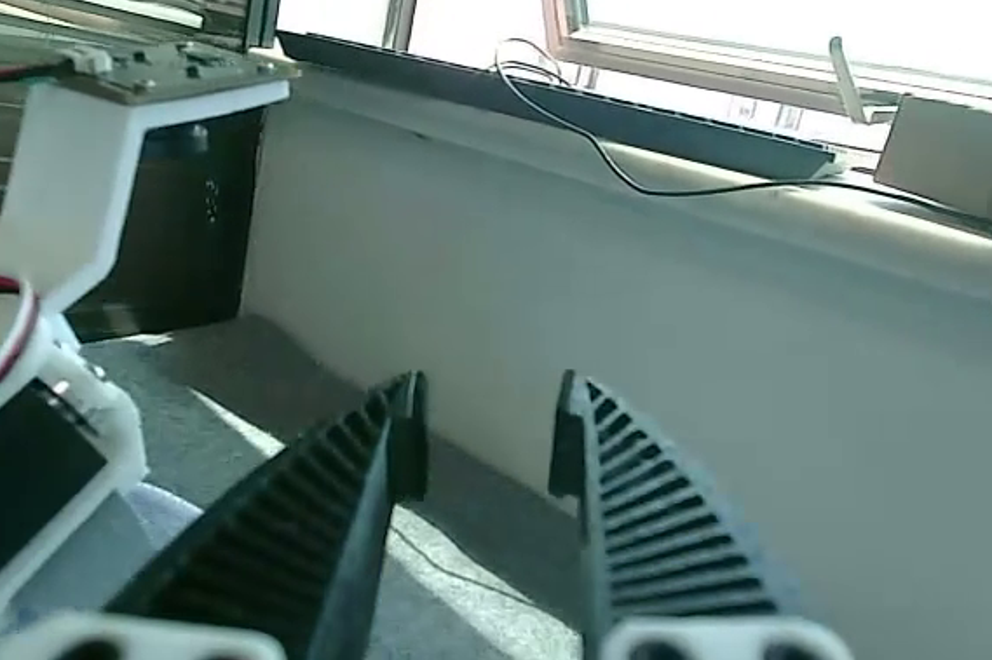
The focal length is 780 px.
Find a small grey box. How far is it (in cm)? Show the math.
Pixel: (954, 155)
Endpoints: (946, 204), (965, 107)
Apparent size = √((965 - 946)² + (204 - 107)²) = 99 px
Real size ≈ 5.0 cm
Depth = focal length × real size / apparent size = 780 × 5.0 / 99 = 39.4 cm
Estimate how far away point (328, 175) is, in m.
0.707
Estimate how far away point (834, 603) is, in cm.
45.3
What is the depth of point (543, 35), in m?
0.995
